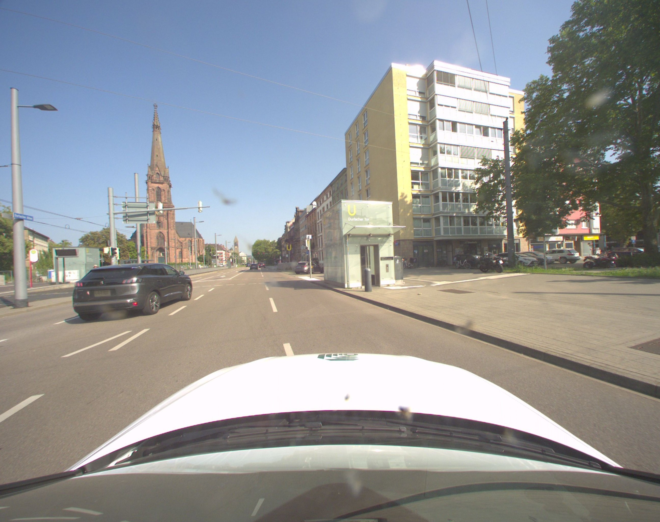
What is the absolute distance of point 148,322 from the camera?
6.87 meters

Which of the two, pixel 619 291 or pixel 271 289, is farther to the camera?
pixel 271 289

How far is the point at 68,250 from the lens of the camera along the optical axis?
29247 mm

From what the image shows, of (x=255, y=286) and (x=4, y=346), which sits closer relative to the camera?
(x=4, y=346)

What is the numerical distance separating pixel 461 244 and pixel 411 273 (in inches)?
498

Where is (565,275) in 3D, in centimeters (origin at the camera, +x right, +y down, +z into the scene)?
(1170, 80, 1249)

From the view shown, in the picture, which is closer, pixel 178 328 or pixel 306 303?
pixel 178 328

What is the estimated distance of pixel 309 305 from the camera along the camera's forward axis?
8.78m

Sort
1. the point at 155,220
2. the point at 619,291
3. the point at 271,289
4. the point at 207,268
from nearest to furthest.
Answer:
1. the point at 619,291
2. the point at 271,289
3. the point at 155,220
4. the point at 207,268

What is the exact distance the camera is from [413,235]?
28045 mm

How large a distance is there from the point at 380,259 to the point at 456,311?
6183 mm

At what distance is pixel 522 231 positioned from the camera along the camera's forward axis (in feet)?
64.0

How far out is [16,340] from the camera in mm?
5835

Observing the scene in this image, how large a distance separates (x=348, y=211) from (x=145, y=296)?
27.9 ft

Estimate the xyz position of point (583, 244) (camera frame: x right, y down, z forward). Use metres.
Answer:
(37.15, -2.23, 36.87)

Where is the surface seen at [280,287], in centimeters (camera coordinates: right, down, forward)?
(-333, 166, 1513)

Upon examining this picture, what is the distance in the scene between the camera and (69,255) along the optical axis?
84.6 feet

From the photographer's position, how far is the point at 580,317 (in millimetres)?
5725

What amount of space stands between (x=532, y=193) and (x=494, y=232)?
13047 millimetres

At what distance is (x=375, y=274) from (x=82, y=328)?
36.0 feet

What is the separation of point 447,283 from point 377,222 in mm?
4999

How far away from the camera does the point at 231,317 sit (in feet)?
23.3

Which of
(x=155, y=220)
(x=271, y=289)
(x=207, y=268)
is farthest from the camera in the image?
(x=207, y=268)
